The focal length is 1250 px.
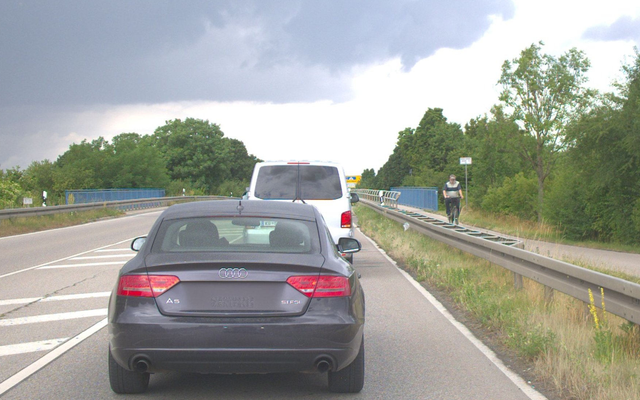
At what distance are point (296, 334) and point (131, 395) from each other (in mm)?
1219

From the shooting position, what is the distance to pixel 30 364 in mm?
10581

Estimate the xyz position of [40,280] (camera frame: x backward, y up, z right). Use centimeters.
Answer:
(-2000, -128, -448)

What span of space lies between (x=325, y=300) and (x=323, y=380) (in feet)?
1.79

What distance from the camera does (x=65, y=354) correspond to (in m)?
11.2

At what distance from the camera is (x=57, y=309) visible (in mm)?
15303

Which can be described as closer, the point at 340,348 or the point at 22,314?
the point at 340,348

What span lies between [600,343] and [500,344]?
215 centimetres

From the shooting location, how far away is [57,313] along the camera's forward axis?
48.6 feet

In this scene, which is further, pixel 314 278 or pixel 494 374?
pixel 494 374

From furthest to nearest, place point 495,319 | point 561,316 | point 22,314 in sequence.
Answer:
point 22,314
point 495,319
point 561,316

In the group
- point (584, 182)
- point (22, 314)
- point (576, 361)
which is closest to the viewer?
point (576, 361)

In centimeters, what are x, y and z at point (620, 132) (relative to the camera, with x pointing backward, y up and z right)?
(-3125, 167, 754)

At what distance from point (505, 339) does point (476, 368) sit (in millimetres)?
1675

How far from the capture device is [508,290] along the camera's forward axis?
1521 centimetres

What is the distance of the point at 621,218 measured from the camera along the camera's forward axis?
103 feet

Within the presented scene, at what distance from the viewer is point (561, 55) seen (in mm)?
42652

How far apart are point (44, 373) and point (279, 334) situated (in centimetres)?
289

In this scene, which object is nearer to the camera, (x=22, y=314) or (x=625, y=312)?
(x=625, y=312)

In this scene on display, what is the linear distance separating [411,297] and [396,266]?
268 inches

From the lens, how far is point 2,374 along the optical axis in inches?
398

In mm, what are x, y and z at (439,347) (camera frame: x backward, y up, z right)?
(-11933, -1399, 1143)

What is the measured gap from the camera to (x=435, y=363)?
10.8 m
